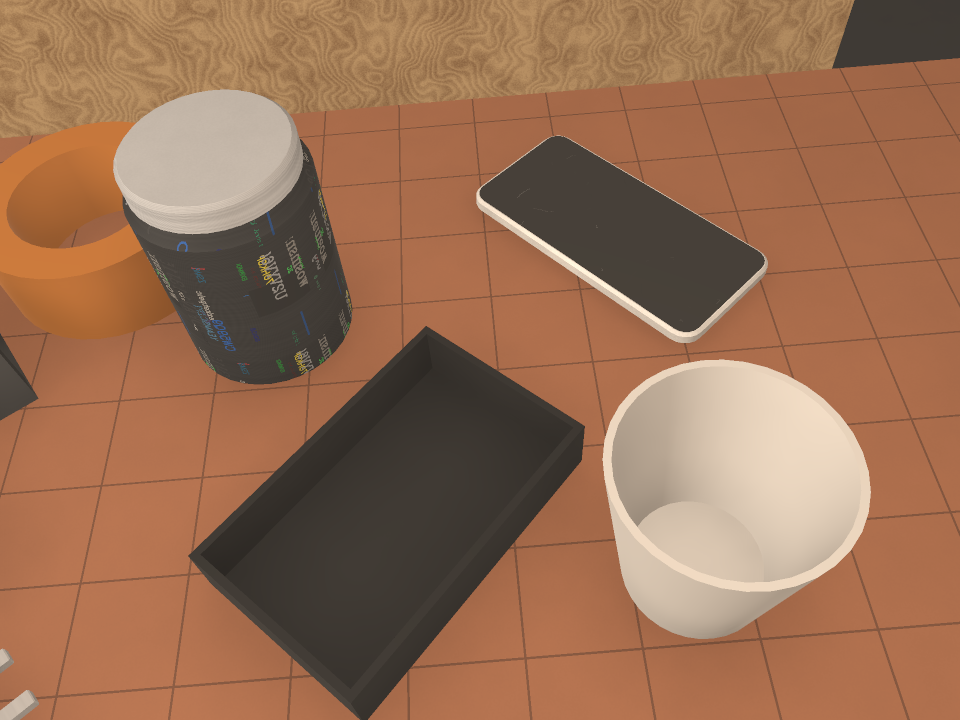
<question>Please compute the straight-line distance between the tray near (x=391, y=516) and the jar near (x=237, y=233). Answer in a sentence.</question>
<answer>The vector from the tray near (x=391, y=516) to the jar near (x=237, y=233) has a length of 0.138m.</answer>
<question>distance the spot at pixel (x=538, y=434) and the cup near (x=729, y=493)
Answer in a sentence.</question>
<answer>The Euclidean distance from the spot at pixel (x=538, y=434) to the cup near (x=729, y=493) measures 0.088m.</answer>
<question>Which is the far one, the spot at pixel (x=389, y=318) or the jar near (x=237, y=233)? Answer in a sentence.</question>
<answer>Ranking the spot at pixel (x=389, y=318) and the jar near (x=237, y=233) by depth, the farther comes out as the spot at pixel (x=389, y=318).</answer>
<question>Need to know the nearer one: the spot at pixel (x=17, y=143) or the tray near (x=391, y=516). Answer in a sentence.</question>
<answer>Between the spot at pixel (x=17, y=143) and the tray near (x=391, y=516), the one more in the foreground is the tray near (x=391, y=516).</answer>
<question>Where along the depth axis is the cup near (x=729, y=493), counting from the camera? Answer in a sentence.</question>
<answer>The distance between the lens and the cup near (x=729, y=493) is 0.362m.</answer>
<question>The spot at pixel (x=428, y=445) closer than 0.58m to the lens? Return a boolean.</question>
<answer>True</answer>
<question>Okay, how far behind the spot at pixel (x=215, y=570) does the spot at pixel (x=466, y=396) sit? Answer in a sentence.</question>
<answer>The extra depth of the spot at pixel (x=466, y=396) over the spot at pixel (x=215, y=570) is 0.075m.</answer>
